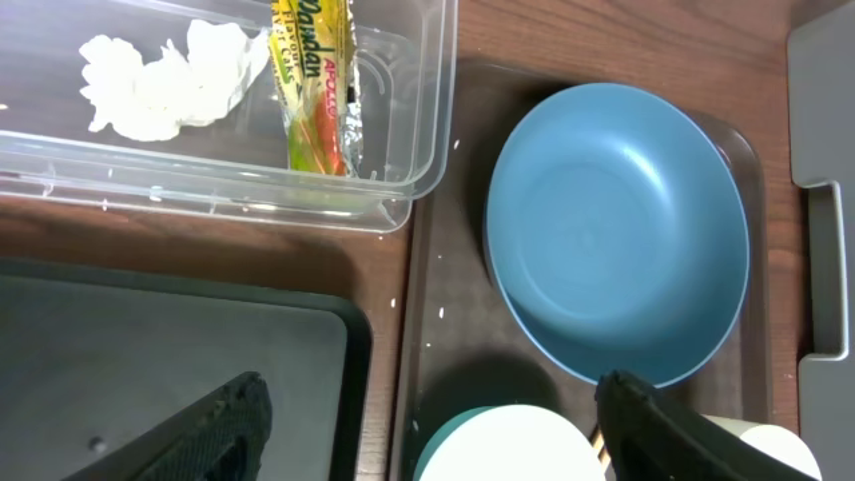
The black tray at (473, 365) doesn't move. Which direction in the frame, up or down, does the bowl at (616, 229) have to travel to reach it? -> Down.
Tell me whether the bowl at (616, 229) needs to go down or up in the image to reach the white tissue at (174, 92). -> Up.
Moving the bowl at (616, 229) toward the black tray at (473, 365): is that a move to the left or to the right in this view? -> Left.
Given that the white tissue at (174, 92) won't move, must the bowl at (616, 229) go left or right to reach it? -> Left.
